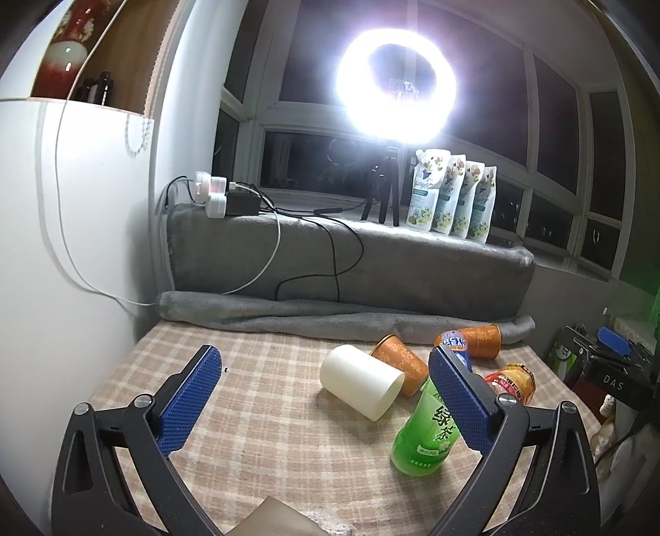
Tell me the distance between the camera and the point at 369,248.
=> about 443 mm
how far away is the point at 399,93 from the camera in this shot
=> about 439 mm
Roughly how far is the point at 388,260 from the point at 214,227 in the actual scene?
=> about 320 mm
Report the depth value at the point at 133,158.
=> about 318 mm
